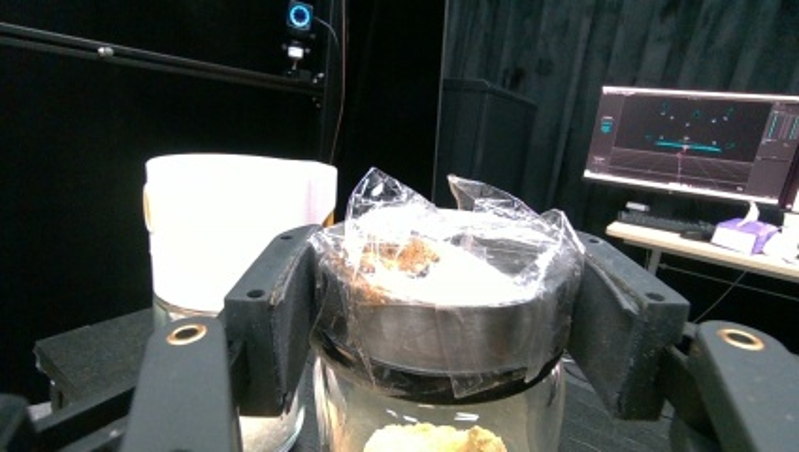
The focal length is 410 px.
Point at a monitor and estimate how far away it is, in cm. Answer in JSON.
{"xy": [694, 144], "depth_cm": 142.7}
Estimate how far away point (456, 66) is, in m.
2.16
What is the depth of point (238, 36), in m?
1.18
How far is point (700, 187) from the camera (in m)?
1.43
